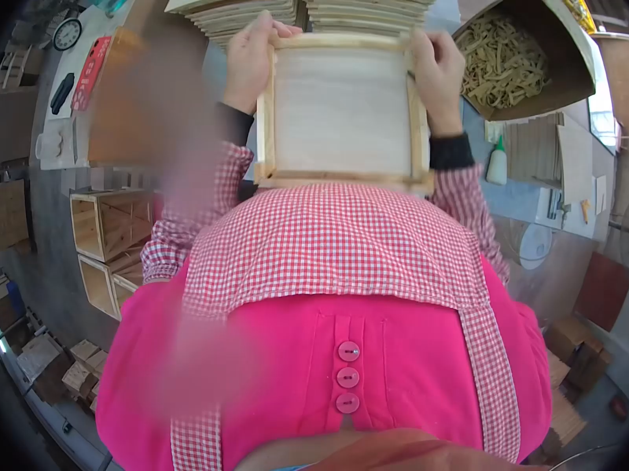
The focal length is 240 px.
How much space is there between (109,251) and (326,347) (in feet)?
3.145

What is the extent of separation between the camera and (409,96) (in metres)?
0.243

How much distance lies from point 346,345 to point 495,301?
0.406 ft

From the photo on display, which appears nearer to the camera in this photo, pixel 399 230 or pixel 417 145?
pixel 399 230

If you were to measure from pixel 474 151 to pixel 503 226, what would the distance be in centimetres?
81.9

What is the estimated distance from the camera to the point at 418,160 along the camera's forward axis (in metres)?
0.258

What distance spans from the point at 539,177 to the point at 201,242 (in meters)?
0.733

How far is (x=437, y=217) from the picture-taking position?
19.3cm

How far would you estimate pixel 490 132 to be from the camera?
536mm

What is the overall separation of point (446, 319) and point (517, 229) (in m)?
1.320

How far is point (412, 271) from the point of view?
6.16 inches

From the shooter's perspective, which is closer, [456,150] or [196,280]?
[196,280]

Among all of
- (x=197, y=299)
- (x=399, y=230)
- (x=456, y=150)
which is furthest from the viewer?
(x=456, y=150)

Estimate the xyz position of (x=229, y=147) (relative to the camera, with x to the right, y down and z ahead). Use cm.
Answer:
(-9.8, -9.8, 25.0)

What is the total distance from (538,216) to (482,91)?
1.668ft

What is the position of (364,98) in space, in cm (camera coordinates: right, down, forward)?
(5.9, -16.5, 25.4)

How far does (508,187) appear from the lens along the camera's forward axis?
58.6 cm

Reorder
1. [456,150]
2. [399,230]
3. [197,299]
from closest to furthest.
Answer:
[197,299]
[399,230]
[456,150]

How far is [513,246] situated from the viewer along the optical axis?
978mm

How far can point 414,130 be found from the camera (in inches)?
9.95

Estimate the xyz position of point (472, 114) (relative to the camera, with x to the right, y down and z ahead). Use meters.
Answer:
(0.467, -0.354, 0.538)

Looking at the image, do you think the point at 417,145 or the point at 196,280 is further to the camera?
the point at 417,145

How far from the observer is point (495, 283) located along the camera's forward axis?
0.158 metres
